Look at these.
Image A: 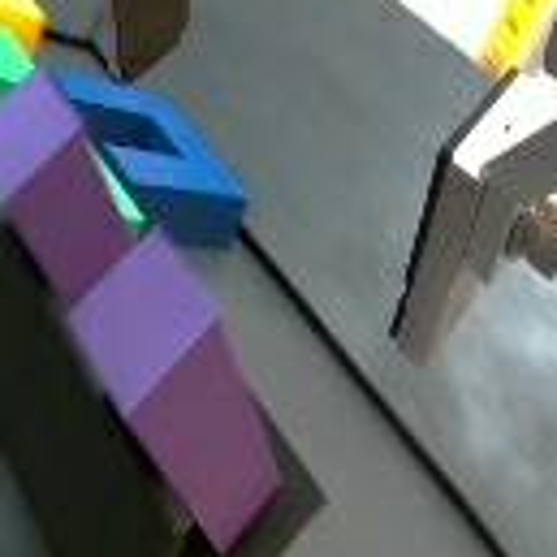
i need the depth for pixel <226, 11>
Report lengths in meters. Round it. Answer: ~0.56 meters
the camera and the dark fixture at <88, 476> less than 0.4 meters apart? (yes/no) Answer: yes
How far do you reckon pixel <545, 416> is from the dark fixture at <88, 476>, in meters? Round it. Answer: ~0.28 meters
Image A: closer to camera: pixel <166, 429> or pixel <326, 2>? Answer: pixel <166, 429>
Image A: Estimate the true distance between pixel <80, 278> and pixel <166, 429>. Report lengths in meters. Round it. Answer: ~0.07 meters
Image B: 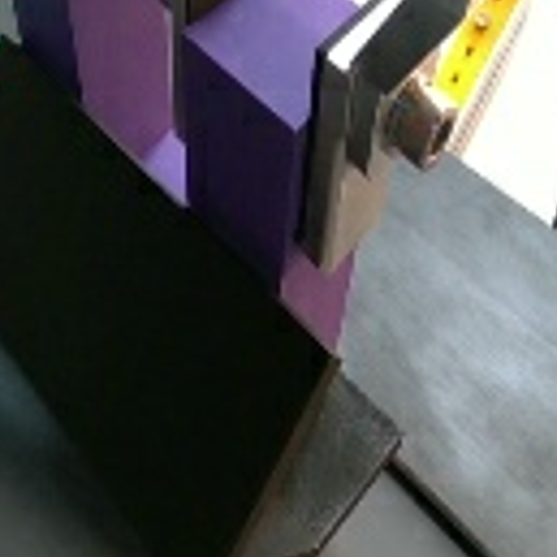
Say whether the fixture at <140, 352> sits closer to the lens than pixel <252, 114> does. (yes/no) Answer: no
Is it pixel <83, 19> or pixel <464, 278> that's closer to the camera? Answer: pixel <83, 19>
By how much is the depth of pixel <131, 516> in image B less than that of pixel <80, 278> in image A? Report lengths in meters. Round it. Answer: 0.09 meters
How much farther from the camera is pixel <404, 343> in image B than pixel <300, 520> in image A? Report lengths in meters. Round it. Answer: 0.16 meters
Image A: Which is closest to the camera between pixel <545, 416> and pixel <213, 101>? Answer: pixel <545, 416>
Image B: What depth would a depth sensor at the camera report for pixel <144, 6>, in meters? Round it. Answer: ~0.18 meters
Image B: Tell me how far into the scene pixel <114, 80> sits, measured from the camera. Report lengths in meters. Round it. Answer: ~0.18 meters
